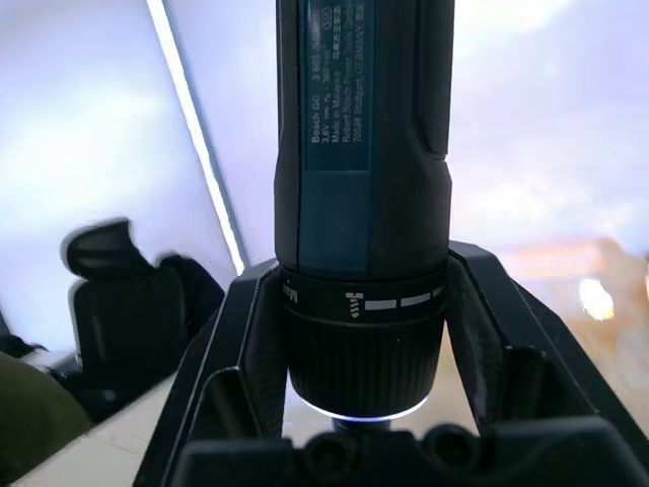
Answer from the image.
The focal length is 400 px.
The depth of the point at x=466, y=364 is 8 cm.
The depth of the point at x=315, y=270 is 8 cm.
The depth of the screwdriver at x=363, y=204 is 7 cm.
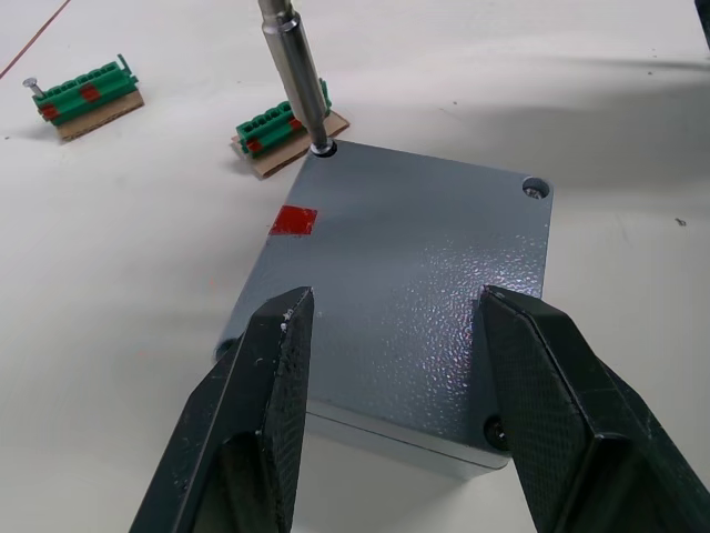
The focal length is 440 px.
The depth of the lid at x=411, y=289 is 11 cm.
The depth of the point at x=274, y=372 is 6 cm.
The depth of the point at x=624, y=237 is 17 cm.
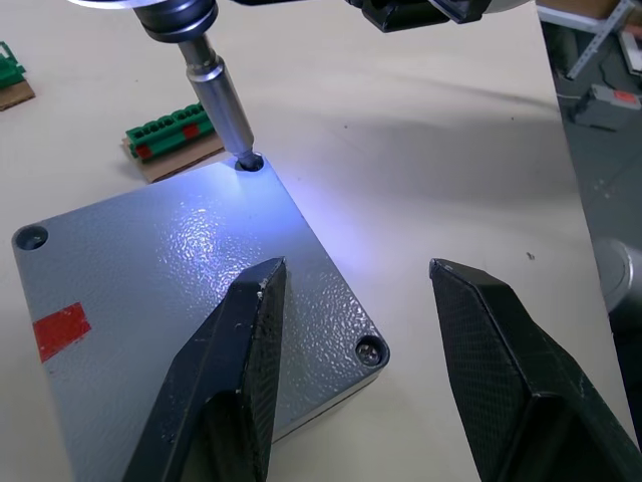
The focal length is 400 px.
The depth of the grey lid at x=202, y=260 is 11 cm.
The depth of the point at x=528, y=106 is 25 cm.
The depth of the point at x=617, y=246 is 32 cm.
